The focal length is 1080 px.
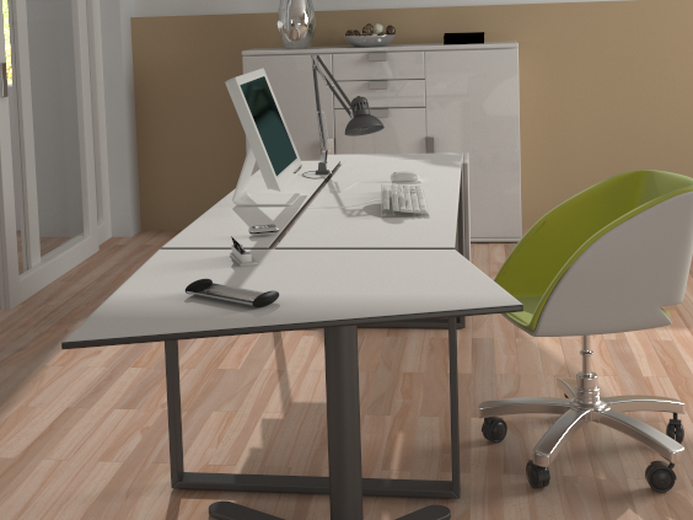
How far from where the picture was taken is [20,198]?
5.09 m

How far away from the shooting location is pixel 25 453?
3.42 meters

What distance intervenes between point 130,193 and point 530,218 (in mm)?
2358

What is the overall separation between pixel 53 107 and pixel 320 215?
8.57 feet

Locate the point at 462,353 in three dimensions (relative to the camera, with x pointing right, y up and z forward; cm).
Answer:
(44, -35, 424)

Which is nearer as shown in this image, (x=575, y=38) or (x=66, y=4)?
(x=66, y=4)

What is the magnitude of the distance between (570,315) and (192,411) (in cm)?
138

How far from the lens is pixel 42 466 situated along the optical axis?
3.32 meters

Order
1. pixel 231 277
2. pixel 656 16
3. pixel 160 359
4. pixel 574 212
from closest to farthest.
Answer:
pixel 231 277
pixel 574 212
pixel 160 359
pixel 656 16

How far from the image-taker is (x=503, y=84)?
5.81m

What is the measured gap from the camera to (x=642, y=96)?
20.0 feet

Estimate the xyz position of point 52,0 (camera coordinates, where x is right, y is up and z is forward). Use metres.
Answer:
(-1.51, 1.32, 5.38)

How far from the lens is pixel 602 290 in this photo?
3.02m

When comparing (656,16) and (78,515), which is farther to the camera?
(656,16)

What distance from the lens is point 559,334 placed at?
3.02 metres

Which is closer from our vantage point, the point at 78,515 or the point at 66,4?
the point at 78,515

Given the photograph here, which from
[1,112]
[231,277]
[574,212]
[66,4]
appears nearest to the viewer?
[231,277]

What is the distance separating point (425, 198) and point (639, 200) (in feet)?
2.22

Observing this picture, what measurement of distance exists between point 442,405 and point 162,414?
0.93 metres

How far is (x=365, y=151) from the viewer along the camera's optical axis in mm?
5989

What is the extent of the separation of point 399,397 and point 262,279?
1.32 metres

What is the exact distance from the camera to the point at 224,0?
634 cm

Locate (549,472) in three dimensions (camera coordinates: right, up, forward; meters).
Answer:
(0.57, -0.59, 3.21)
